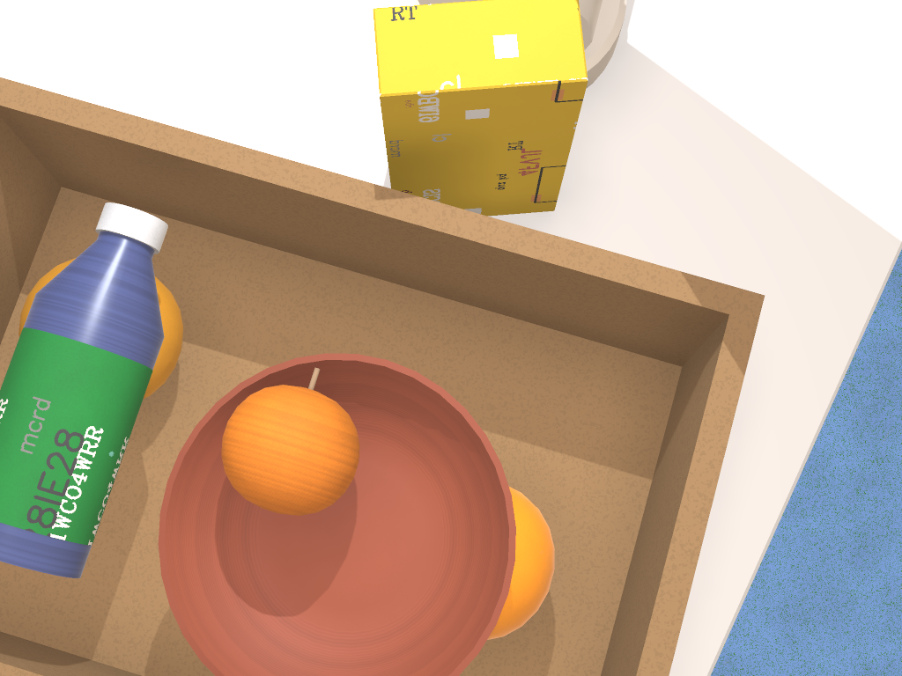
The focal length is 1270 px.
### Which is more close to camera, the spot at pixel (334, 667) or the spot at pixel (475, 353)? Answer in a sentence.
Comparing the spot at pixel (334, 667) and the spot at pixel (475, 353), the smaller distance from the camera belongs to the spot at pixel (334, 667).

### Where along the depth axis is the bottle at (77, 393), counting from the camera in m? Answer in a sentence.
The bottle at (77, 393) has a depth from the camera of 0.543 m.

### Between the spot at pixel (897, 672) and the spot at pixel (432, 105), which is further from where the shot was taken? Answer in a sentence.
As for the spot at pixel (432, 105) and the spot at pixel (897, 672), the farther away is the spot at pixel (897, 672).

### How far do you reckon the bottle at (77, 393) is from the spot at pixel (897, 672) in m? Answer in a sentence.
The actual distance between the bottle at (77, 393) and the spot at pixel (897, 672) is close to 1.150 m.

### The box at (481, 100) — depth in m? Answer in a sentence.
The box at (481, 100) sits 0.547 m from the camera.

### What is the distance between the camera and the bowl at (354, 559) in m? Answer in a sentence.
From where the picture was taken, the bowl at (354, 559) is about 0.582 m away.

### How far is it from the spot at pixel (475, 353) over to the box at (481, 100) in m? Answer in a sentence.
The distance separating the spot at pixel (475, 353) and the box at (481, 100) is roughly 0.175 m.

